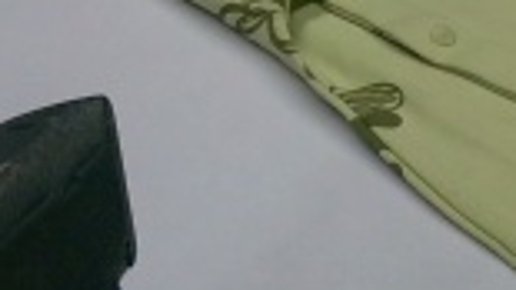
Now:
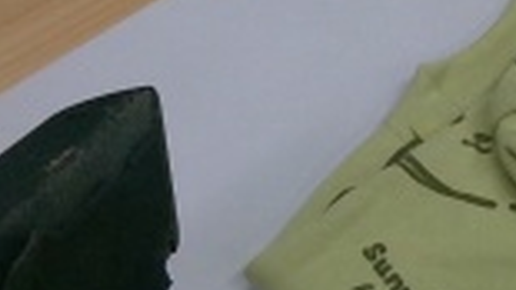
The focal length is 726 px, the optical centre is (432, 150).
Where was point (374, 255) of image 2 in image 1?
out of view
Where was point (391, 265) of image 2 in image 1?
out of view
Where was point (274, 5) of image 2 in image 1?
out of view
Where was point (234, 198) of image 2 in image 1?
out of view
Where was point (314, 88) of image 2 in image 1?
out of view
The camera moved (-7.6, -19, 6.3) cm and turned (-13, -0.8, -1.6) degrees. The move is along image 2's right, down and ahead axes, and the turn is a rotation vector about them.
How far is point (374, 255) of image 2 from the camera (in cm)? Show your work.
Same point in image 1: out of view, so can't triangulate
Depth by eye ≈ 20.6 cm
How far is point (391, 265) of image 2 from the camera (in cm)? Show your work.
Same point in image 1: out of view, so can't triangulate
Depth by eye ≈ 20.5 cm
